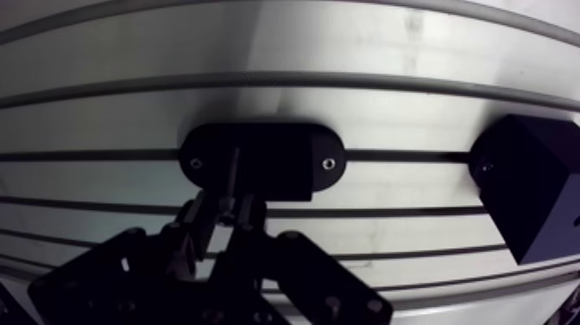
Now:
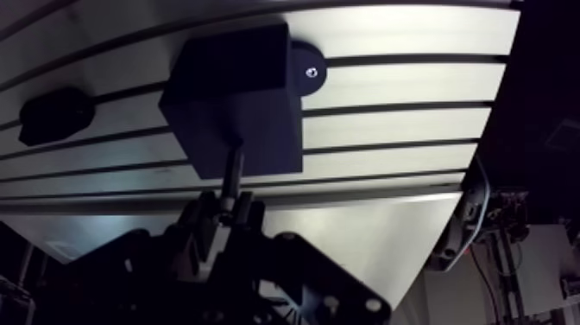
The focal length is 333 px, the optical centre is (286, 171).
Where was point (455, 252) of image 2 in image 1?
out of view
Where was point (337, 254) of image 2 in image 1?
out of view
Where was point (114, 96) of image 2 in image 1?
[378, 156]
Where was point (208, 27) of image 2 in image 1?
[531, 107]
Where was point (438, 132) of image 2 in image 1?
out of view
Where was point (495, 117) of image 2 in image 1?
hidden
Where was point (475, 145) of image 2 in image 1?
out of view
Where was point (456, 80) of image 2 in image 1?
out of view
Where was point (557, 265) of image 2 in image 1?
out of view
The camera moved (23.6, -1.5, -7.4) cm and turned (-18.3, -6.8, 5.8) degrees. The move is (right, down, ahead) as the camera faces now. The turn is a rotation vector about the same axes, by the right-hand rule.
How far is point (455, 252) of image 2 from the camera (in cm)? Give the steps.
Same point in image 1: out of view, so can't triangulate
Estimated depth ≈ 44.2 cm
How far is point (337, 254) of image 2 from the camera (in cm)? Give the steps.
Same point in image 1: out of view, so can't triangulate
Estimated depth ≈ 48.8 cm
